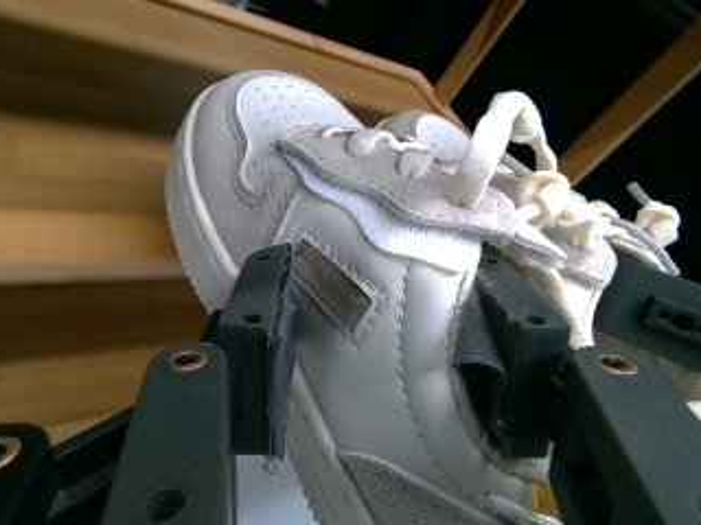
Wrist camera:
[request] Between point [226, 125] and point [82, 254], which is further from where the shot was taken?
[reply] point [82, 254]
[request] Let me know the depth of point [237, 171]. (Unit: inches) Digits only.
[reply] 4.6
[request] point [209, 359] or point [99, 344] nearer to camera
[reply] point [209, 359]
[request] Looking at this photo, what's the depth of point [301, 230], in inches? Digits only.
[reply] 3.9
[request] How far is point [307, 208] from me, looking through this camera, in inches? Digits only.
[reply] 3.9
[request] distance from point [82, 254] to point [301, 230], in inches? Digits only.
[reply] 3.6
